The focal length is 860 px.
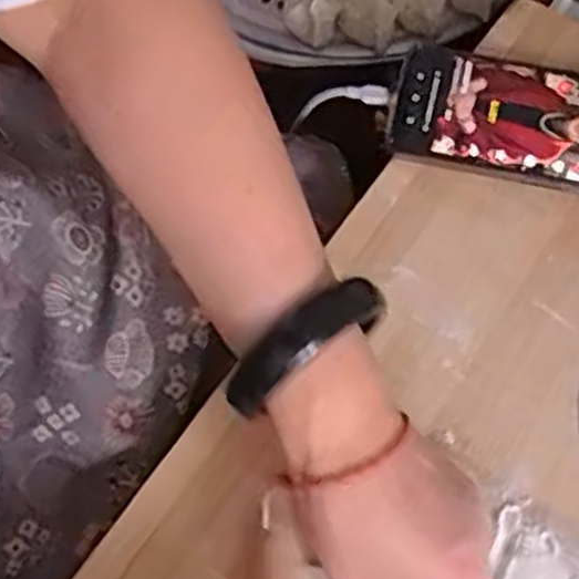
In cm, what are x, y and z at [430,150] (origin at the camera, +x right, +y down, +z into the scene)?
(7.9, -7.9, 47.5)

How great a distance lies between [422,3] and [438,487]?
374mm

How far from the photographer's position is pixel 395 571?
33.3cm

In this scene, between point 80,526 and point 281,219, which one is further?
point 80,526

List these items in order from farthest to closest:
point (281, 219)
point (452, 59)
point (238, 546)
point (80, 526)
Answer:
point (452, 59) → point (80, 526) → point (238, 546) → point (281, 219)

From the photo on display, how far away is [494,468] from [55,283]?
23.3cm

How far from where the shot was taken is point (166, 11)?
30.6cm

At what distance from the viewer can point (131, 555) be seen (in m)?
0.41

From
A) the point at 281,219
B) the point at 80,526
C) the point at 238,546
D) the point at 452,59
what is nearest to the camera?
the point at 281,219

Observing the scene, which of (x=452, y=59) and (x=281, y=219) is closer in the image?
(x=281, y=219)

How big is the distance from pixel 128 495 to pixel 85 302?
9.9 centimetres

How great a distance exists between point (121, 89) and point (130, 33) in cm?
2.0

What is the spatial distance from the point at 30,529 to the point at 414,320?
0.22 m

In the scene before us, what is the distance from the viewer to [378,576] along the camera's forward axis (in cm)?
33.5

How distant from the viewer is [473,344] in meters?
0.44

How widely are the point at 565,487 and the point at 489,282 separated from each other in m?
0.11

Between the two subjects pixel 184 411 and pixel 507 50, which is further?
pixel 507 50

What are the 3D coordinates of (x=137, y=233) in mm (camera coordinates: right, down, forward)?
(-80, -30, 456)

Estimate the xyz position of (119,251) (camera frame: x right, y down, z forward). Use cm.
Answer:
(-8.8, -2.0, 44.8)

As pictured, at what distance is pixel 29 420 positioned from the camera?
43.9 centimetres

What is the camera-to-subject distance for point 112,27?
1.013ft

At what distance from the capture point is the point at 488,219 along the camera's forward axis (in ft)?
1.52

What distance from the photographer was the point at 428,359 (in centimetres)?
43.9
